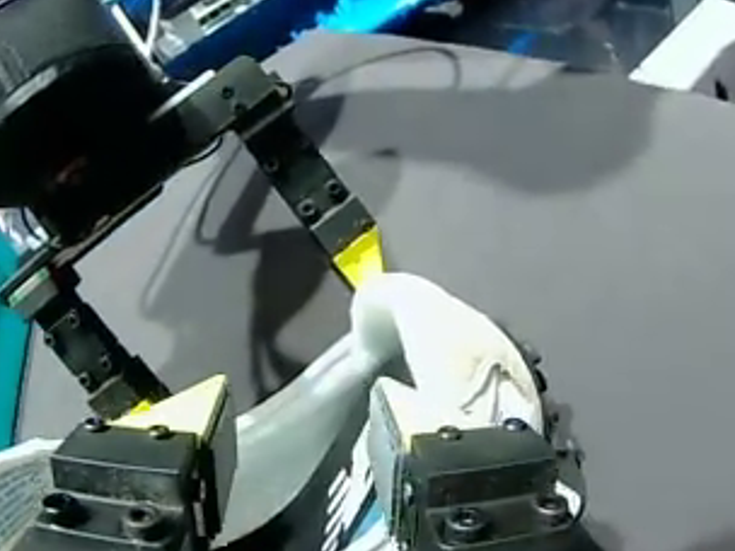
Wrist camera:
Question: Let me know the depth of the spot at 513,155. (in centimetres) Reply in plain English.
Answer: The distance from the camera to the spot at 513,155 is 35.4 centimetres.

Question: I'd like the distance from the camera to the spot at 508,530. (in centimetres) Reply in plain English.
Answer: Measured from the camera, the spot at 508,530 is 7.3 centimetres away.

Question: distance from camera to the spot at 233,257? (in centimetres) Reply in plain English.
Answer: Along the camera's viewing axis, the spot at 233,257 is 43.5 centimetres out.

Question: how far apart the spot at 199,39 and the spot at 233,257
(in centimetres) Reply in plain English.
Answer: The distance from the spot at 199,39 to the spot at 233,257 is 202.8 centimetres.

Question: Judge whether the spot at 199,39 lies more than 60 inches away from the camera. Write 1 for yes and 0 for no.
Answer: 1

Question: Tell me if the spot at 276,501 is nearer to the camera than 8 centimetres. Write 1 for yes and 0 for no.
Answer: 0

